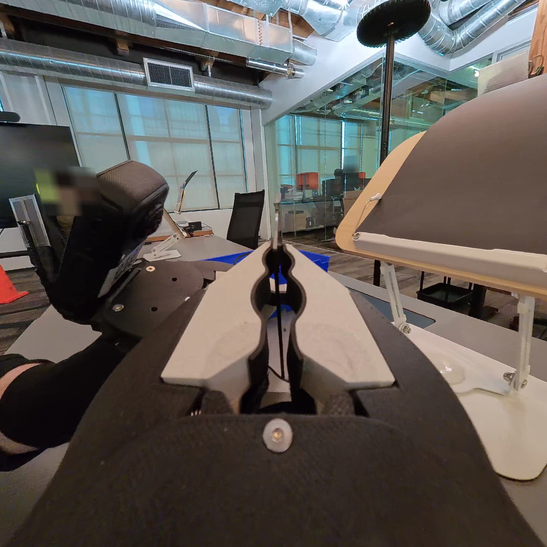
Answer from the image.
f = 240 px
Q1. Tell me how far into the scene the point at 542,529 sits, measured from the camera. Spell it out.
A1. seventeen centimetres

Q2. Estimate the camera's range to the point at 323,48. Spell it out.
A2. three hundred twenty-eight centimetres

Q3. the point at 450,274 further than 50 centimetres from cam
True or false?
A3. false

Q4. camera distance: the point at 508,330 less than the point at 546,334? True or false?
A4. true

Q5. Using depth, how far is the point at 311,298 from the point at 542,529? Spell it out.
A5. twenty-five centimetres

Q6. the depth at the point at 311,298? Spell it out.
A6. nine centimetres

